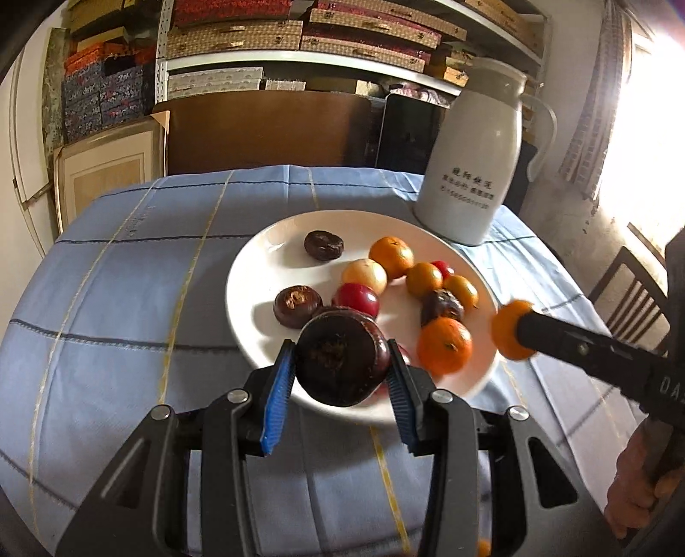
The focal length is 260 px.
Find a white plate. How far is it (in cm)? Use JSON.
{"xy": [266, 257], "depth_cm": 26.0}
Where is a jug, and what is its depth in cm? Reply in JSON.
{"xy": [471, 172], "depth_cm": 31.4}
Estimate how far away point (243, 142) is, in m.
0.886
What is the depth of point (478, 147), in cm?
29.6
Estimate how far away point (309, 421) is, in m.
0.168
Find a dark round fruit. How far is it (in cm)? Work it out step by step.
Location: (343, 358)
Endpoints: (297, 343), (386, 372)
Apparent span = sqrt((386 - 297)**2 + (372 - 343)**2) = 94 px
Real span ~ 4.1 cm
Distance = focal length * real span / apparent span = 260 * 4.1 / 94 = 11.3 cm
